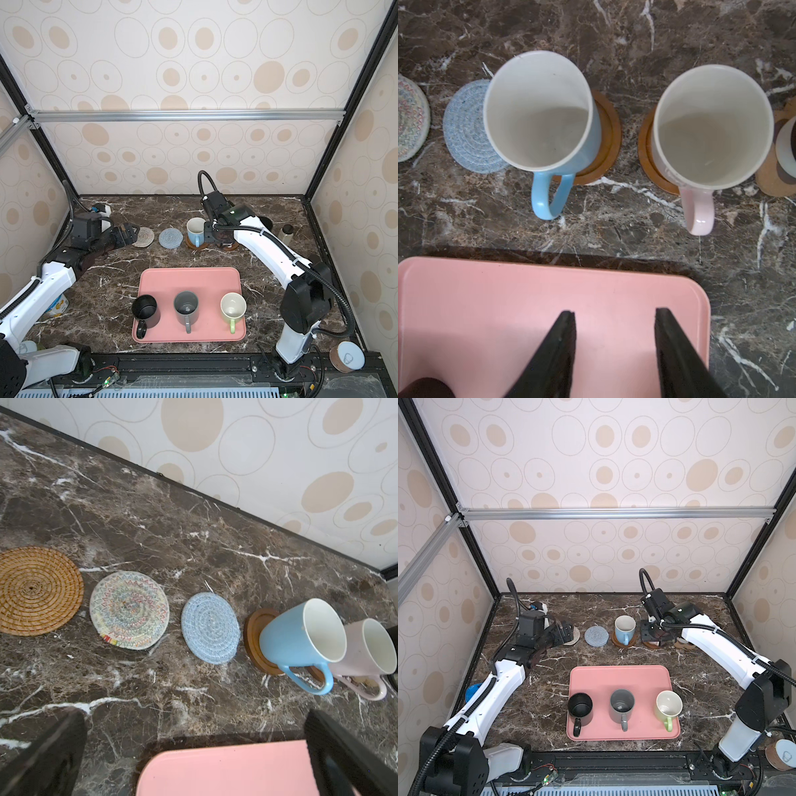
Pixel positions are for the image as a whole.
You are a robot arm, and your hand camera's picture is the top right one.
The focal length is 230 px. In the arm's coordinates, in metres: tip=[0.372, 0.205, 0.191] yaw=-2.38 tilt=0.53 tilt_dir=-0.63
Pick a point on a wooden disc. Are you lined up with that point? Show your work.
Wooden disc: at (609, 137)
Going straight down, the gripper lands at: (629, 245)
Gap right in the picture: about -0.022 m
Gap up in the picture: about 0.118 m
Picture right, in the arm's axes = (cos(yaw), sin(yaw)) = (cos(-2.38), sin(-2.38)) = (-0.724, -0.690)
Picture up, in the arm's axes = (-sin(yaw), cos(yaw)) = (0.690, -0.724)
Move = gap right * picture right + gap up * picture up = -0.022 * (-0.724, -0.690) + 0.118 * (0.690, -0.724) = (0.097, -0.070) m
Target = tip + move = (0.372, 0.205) + (0.097, -0.070) = (0.469, 0.135) m
Distance to move = sqrt(0.097^2 + (-0.070)^2) = 0.120 m
Lined up (within 0.02 m)? 0.120 >= 0.02, so no
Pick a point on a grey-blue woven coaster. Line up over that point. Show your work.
Grey-blue woven coaster: at (466, 130)
Going straight down, the gripper lands at: (629, 245)
Gap right in the picture: about -0.200 m
Gap up in the picture: about 0.132 m
Picture right, in the arm's axes = (cos(yaw), sin(yaw)) = (cos(-2.38), sin(-2.38)) = (-0.724, -0.690)
Picture up, in the arm's axes = (-sin(yaw), cos(yaw)) = (0.690, -0.724)
Move = gap right * picture right + gap up * picture up = -0.200 * (-0.724, -0.690) + 0.132 * (0.690, -0.724) = (0.236, 0.042) m
Target = tip + move = (0.372, 0.205) + (0.236, 0.042) = (0.608, 0.247) m
Distance to move = sqrt(0.236^2 + 0.042^2) = 0.240 m
Lined up before moving (within 0.02 m)? 0.240 >= 0.02, so no
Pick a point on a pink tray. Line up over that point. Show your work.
Pink tray: at (458, 308)
Going straight down, the gripper lands at: (629, 245)
Gap right in the picture: about -0.213 m
Gap up in the picture: about -0.074 m
Picture right, in the arm's axes = (cos(yaw), sin(yaw)) = (cos(-2.38), sin(-2.38)) = (-0.724, -0.690)
Picture up, in the arm's axes = (-sin(yaw), cos(yaw)) = (0.690, -0.724)
Move = gap right * picture right + gap up * picture up = -0.213 * (-0.724, -0.690) + (-0.074) * (0.690, -0.724) = (0.103, 0.201) m
Target = tip + move = (0.372, 0.205) + (0.103, 0.201) = (0.475, 0.406) m
Distance to move = sqrt(0.103^2 + 0.201^2) = 0.226 m
Lined up before moving (within 0.02 m)? 0.226 >= 0.02, so no
